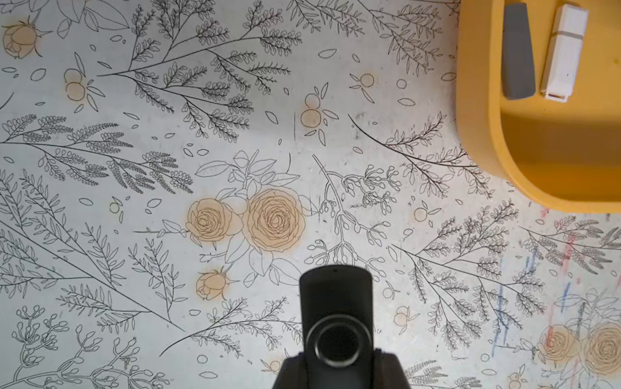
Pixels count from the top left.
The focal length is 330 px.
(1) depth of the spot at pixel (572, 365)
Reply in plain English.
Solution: Looking through the camera, the spot at pixel (572, 365) is about 24.2 centimetres away.
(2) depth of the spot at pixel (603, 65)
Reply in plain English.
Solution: Looking through the camera, the spot at pixel (603, 65) is about 20.6 centimetres away.
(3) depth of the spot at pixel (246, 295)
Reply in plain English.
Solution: Looking through the camera, the spot at pixel (246, 295) is about 22.6 centimetres away.
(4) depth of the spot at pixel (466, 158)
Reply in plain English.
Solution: Looking through the camera, the spot at pixel (466, 158) is about 21.8 centimetres away.
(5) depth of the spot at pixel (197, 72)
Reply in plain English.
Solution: Looking through the camera, the spot at pixel (197, 72) is about 20.4 centimetres away.
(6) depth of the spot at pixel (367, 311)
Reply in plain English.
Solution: Looking through the camera, the spot at pixel (367, 311) is about 9.1 centimetres away.
